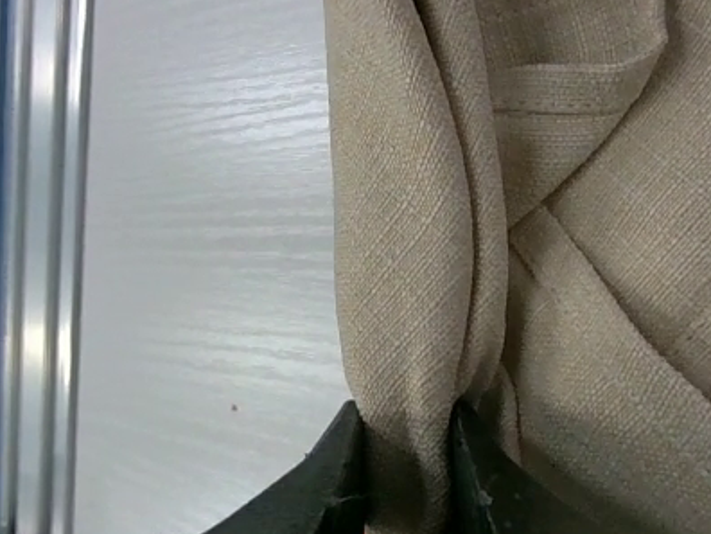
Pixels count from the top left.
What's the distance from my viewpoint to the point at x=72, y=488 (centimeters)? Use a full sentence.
From the viewpoint of this photo, the point at x=72, y=488 is 26.9 centimeters away.
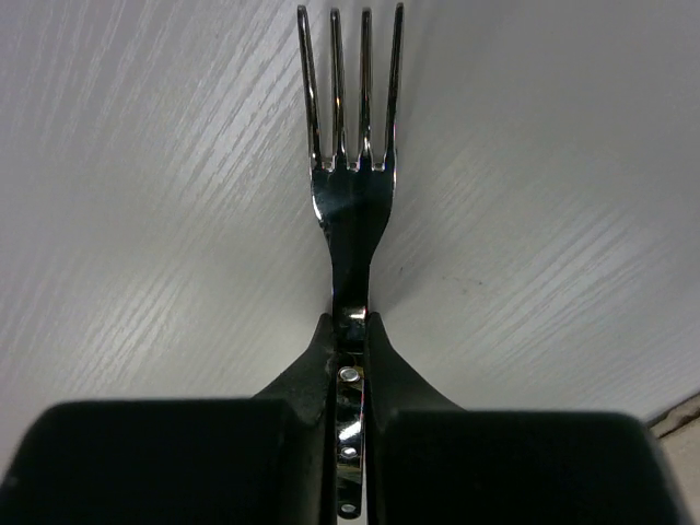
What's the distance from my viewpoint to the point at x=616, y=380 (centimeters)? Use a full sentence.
From the viewpoint of this photo, the point at x=616, y=380 is 16.2 centimeters away.
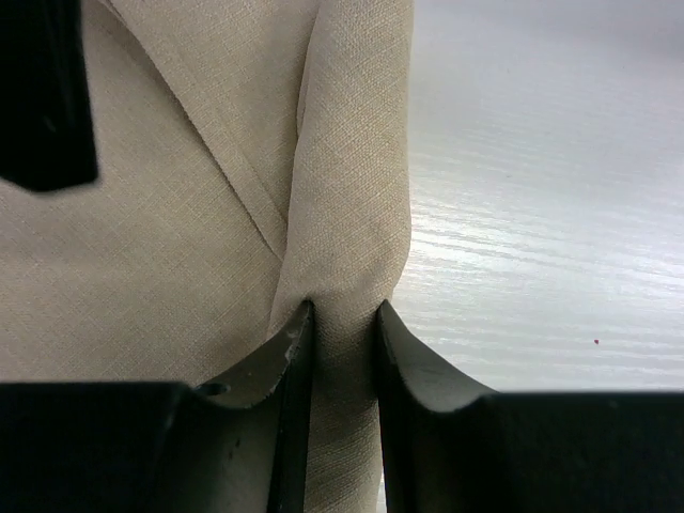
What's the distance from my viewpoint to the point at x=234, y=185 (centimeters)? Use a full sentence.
From the viewpoint of this photo, the point at x=234, y=185 is 16.0 centimeters away.
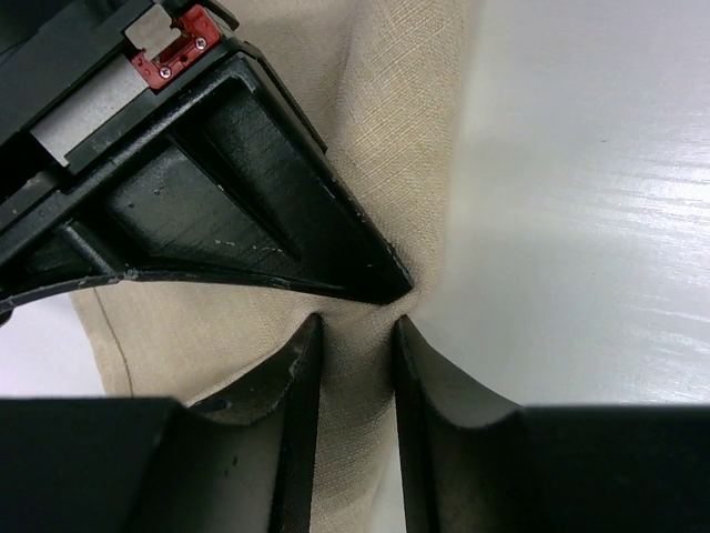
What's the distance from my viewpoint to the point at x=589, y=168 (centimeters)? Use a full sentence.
From the viewpoint of this photo, the point at x=589, y=168 is 12.8 centimeters away.
